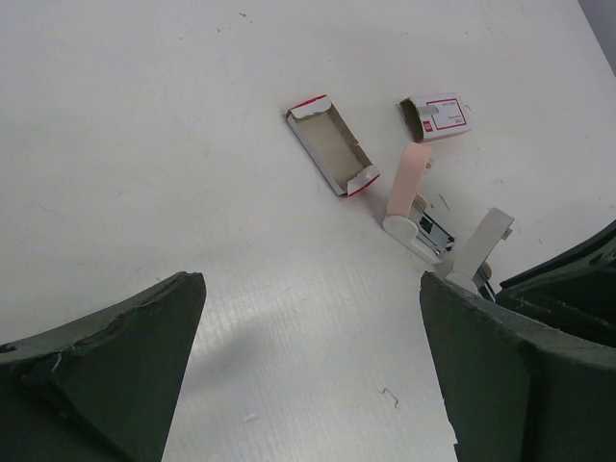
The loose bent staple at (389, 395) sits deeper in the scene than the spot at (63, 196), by 5.4 cm.
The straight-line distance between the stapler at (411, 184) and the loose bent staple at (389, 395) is 13.7 cm.
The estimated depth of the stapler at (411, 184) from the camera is 23.2 cm.
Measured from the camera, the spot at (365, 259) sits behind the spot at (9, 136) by 7.9 cm.
